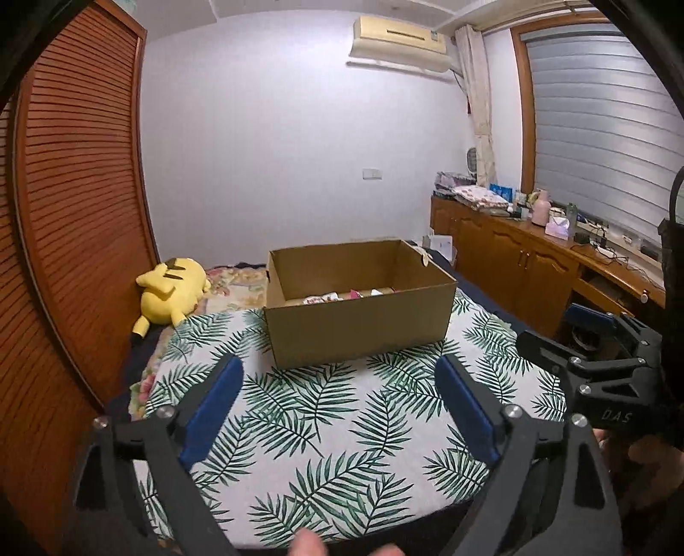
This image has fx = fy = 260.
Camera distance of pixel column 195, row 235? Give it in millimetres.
Approx. 1918 mm

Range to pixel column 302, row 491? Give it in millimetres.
Approx. 221 mm

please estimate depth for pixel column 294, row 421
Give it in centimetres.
Approx. 31.2 cm

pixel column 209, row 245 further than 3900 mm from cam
Nope

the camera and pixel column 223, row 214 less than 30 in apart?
Nope

